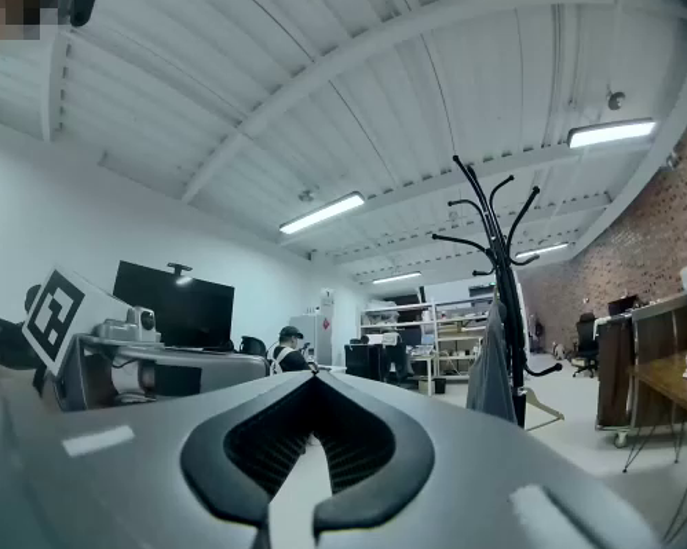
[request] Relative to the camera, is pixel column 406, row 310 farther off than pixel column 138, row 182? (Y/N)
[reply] Y
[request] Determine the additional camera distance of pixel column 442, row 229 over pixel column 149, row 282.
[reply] 202 cm
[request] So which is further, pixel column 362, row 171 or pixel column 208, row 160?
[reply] Pixel column 362, row 171
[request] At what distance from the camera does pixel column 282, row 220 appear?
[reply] 304 cm
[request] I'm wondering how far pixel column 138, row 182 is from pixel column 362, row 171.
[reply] 277 cm
